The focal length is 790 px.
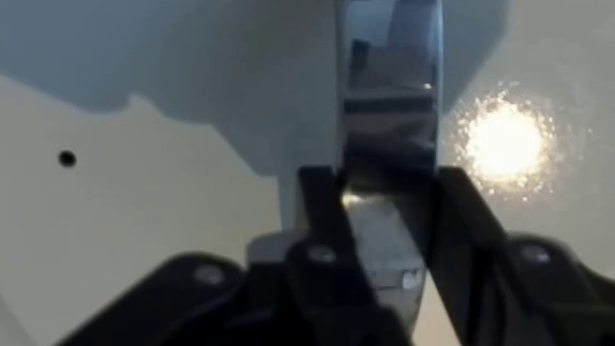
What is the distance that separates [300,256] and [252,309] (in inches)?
0.47

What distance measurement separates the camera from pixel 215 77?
0.187 metres

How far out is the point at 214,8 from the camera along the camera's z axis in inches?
7.08

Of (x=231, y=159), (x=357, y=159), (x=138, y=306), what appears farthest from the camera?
(x=231, y=159)

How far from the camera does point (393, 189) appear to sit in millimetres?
178

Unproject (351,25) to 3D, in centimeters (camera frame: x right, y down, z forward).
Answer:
(0.9, -3.2, 16.9)

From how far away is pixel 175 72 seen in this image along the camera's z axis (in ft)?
0.609

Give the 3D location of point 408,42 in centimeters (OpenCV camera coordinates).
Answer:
(2.1, -2.8, 17.0)

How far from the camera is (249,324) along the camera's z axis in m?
0.119

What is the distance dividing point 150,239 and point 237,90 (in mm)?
48

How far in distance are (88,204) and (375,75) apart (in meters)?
0.081

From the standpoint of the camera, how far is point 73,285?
0.683 feet

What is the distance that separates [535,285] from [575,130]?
0.297 feet

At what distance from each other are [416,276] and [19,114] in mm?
102

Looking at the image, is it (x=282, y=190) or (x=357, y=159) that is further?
(x=282, y=190)

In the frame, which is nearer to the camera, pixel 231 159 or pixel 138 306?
pixel 138 306

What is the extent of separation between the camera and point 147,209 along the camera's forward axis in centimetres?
20.1

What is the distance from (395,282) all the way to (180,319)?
84 mm

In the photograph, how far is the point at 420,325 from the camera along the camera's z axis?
22.5cm

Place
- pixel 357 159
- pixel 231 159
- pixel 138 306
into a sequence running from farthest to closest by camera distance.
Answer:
pixel 231 159, pixel 357 159, pixel 138 306

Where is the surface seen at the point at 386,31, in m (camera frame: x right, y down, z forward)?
(0.017, -0.030, 0.170)

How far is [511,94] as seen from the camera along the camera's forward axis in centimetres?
19.7
